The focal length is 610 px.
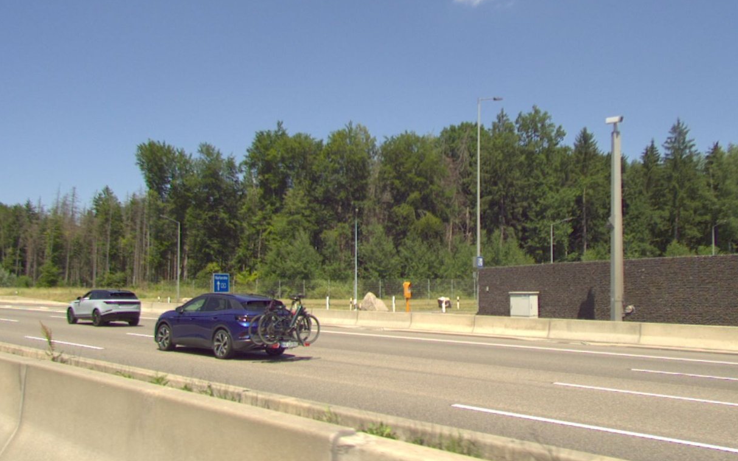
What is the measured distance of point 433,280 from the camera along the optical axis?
7397 cm

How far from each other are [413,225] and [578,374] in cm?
5869

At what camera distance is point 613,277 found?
2356cm

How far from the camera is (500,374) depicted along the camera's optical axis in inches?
518

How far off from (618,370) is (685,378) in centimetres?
151

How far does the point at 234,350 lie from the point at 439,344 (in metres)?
9.52

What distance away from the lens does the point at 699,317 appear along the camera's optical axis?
77.1ft

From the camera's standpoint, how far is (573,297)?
27531mm

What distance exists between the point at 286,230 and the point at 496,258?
84.2 feet

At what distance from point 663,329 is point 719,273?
444 centimetres

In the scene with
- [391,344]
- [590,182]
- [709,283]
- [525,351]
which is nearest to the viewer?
[391,344]

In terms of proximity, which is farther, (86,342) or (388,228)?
(388,228)

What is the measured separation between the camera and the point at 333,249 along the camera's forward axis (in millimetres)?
72791

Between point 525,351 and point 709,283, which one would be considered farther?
point 709,283

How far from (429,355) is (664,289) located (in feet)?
40.9

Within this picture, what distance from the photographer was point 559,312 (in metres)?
28.1

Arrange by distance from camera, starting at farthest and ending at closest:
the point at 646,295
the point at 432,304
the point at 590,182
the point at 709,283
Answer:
1. the point at 590,182
2. the point at 432,304
3. the point at 646,295
4. the point at 709,283

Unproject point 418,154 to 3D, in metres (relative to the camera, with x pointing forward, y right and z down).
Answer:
(76.56, 6.20, -9.21)

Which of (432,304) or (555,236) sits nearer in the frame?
(432,304)

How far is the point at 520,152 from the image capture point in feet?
248

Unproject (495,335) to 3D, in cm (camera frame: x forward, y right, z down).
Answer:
(2511, 530, 427)

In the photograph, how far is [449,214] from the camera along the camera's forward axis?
78755 millimetres

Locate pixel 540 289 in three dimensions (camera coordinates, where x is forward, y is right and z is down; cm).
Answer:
(2903, 830, 275)
